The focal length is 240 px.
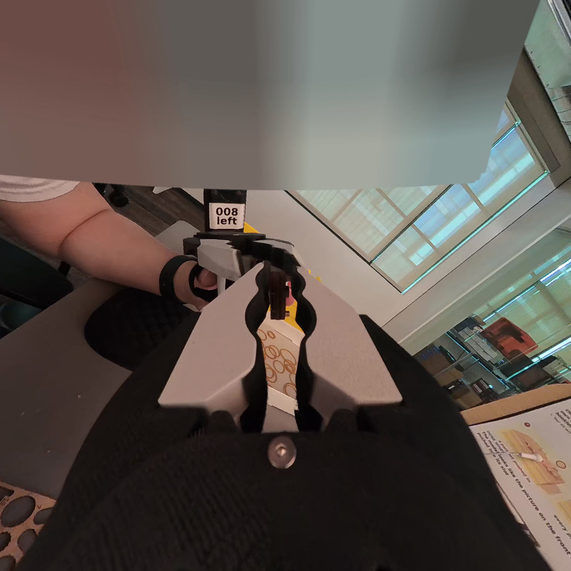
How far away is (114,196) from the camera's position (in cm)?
168.9

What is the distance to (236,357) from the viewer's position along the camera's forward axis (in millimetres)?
76

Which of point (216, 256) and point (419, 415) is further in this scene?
point (216, 256)

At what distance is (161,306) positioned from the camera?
350mm

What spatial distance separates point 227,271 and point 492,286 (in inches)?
153.32

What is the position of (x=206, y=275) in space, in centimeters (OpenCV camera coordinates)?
(-7.1, -0.9, 21.3)

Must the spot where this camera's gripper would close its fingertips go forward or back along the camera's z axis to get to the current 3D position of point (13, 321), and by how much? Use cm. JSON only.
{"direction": "forward", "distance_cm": 67.3}

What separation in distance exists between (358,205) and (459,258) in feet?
5.18

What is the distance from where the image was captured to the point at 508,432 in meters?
0.37

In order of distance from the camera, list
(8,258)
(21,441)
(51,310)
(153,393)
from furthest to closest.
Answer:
1. (8,258)
2. (51,310)
3. (21,441)
4. (153,393)

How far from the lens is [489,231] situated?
9.897 feet

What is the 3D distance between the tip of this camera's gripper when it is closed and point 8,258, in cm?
49.4

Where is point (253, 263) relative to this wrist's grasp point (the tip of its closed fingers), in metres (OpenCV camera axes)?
(-0.032, -0.010, 0.096)

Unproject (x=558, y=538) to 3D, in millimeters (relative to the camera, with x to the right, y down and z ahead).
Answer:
(320, 297, 281)

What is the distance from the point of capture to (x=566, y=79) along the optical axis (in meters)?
1.72

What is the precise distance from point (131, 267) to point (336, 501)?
34.8cm

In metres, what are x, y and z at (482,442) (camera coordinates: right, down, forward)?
(0.311, 0.248, 0.378)

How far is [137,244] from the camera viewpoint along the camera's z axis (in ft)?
1.06

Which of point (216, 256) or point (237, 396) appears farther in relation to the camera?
point (216, 256)

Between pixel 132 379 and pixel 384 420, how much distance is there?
0.07 m

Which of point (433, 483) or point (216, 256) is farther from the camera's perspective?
point (216, 256)

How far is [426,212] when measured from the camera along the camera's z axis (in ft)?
9.72

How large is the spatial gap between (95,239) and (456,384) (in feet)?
14.43

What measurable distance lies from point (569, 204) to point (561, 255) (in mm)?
993

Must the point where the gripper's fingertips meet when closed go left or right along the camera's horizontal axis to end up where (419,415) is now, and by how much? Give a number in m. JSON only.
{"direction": "right", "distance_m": 0.035}

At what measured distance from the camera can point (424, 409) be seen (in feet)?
0.20

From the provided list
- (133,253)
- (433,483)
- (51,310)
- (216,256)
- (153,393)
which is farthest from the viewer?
(133,253)
